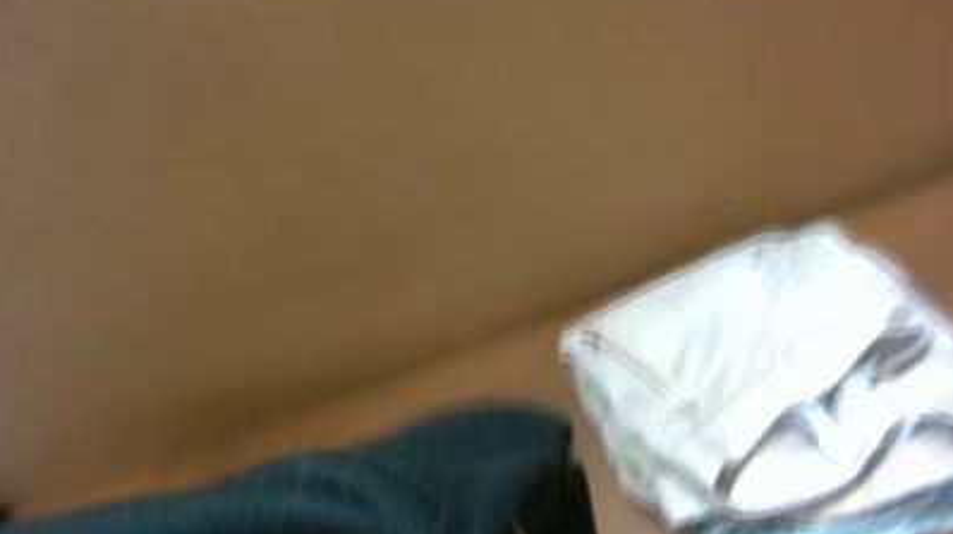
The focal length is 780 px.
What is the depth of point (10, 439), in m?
0.887
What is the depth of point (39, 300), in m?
0.736
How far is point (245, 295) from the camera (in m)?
0.769
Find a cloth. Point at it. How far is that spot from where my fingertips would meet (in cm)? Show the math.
Where the fingertips would meet: pixel (446, 526), depth ~ 9.5 cm
Cloth: pixel (777, 377), depth ~ 60.5 cm
Ahead = object depth - fingertip depth = 60.5 - 9.5 = 51.0 cm
Right of the fingertips ~ 25.7 cm
Down from the fingertips ~ 7.2 cm
Distance = sqrt(ahead**2 + right**2 + down**2) = sqrt(51.0**2 + 25.7**2 + 7.2**2) = 57.6 cm
